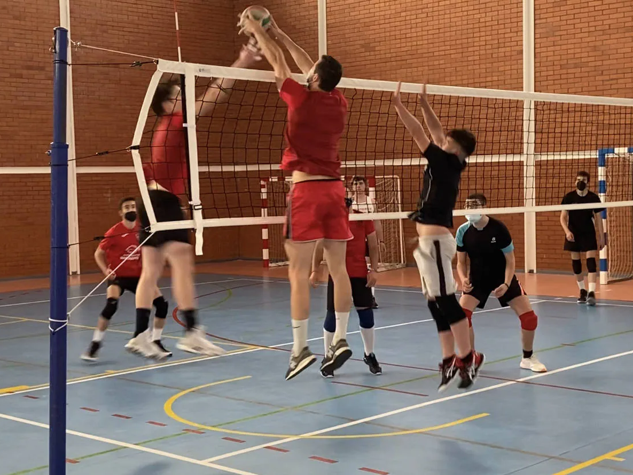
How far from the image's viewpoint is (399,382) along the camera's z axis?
747 centimetres

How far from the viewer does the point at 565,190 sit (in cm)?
1592

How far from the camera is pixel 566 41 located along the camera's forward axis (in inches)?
611

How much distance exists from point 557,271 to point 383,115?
186 inches

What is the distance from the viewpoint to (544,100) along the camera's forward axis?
26.7 feet

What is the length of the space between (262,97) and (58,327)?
49.1ft

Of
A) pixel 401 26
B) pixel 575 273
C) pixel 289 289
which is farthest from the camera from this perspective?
pixel 401 26

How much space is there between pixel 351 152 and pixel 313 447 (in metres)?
12.8

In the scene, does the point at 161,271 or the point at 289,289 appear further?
the point at 289,289

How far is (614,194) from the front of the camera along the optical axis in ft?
49.0

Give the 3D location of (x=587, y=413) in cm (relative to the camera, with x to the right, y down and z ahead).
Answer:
(193, 125, 631)

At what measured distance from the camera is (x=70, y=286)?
1557 centimetres

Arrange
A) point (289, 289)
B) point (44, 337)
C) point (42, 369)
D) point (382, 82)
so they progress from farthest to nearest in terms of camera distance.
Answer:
1. point (289, 289)
2. point (44, 337)
3. point (42, 369)
4. point (382, 82)

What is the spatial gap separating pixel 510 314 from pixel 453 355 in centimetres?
555

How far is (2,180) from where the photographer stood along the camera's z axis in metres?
16.7

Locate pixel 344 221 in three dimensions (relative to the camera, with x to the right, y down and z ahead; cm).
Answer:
(18, -10, 564)

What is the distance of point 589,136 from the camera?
15.2 m

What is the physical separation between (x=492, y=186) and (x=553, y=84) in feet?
7.05

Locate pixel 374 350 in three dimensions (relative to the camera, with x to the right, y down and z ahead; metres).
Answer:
(0.59, 1.15, 9.05)

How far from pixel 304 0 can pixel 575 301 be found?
31.7ft

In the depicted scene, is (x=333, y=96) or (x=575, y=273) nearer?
(x=333, y=96)

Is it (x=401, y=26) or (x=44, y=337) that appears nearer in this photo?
(x=44, y=337)

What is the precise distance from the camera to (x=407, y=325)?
34.8ft
